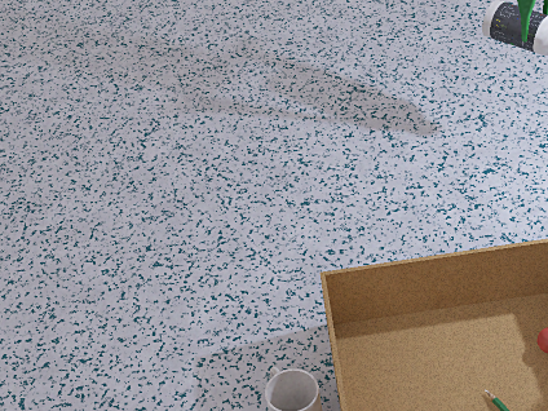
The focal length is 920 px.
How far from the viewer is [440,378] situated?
1349 mm

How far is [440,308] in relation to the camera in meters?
1.44

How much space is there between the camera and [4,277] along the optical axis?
162.7 cm

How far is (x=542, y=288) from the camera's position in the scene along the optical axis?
1432mm

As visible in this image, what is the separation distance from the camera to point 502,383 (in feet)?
4.36

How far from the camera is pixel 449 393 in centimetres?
132.7
